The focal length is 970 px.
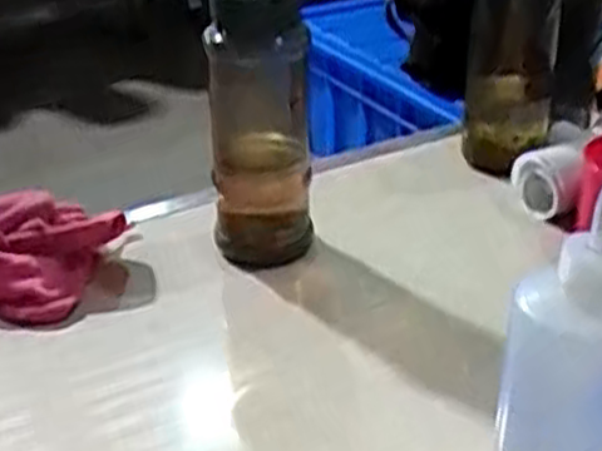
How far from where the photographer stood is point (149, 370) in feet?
2.410

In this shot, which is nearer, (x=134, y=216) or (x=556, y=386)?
(x=556, y=386)

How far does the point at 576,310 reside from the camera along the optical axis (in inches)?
18.34

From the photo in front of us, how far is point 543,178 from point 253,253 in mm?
250

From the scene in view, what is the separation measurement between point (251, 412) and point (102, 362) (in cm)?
14.6

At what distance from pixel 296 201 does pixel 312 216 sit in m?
0.021

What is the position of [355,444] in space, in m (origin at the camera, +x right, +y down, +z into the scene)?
(0.032, 0.127, 0.560)

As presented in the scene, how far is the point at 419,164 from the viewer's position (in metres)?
0.918

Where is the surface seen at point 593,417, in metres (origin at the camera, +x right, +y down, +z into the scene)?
(0.147, 0.097, 0.487)

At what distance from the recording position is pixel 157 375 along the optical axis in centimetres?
73.3

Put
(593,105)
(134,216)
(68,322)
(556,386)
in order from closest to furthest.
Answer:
1. (556,386)
2. (68,322)
3. (134,216)
4. (593,105)

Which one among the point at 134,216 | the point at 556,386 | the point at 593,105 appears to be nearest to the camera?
the point at 556,386

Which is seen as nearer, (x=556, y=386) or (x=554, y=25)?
(x=556, y=386)

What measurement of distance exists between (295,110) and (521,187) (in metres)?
0.213

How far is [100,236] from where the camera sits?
0.766 metres

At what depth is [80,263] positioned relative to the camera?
0.744 m

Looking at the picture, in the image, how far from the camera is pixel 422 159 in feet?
3.036

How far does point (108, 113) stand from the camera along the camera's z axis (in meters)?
2.668

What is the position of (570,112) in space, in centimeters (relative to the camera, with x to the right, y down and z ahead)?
(24.9, -10.5, 91.1)

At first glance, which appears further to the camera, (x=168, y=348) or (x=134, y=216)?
(x=134, y=216)

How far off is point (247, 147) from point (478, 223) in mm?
264

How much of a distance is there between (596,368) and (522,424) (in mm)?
49

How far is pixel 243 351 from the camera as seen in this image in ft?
2.342
